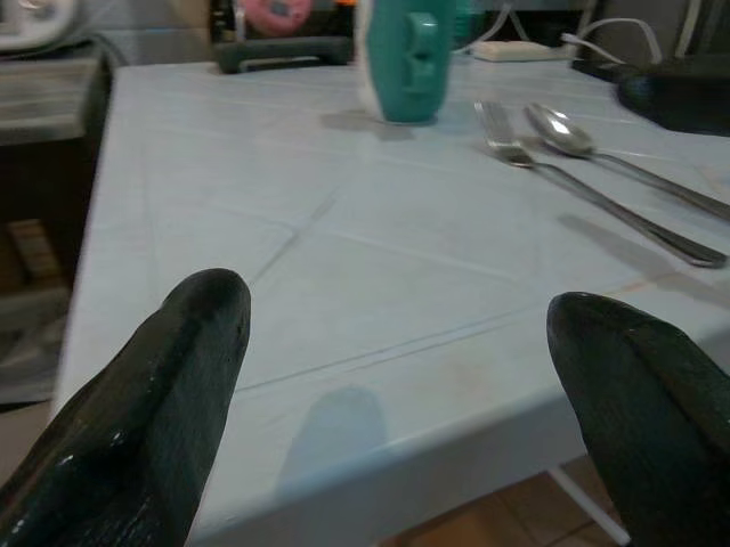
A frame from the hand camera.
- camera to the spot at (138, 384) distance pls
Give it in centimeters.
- 6.1 centimeters
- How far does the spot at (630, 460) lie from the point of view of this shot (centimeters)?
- 7.3 centimeters
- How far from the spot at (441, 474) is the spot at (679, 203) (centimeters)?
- 22.5 centimeters
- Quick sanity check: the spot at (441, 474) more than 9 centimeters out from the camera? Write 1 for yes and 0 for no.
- 1
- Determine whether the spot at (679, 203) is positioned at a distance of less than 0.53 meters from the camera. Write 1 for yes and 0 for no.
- 1
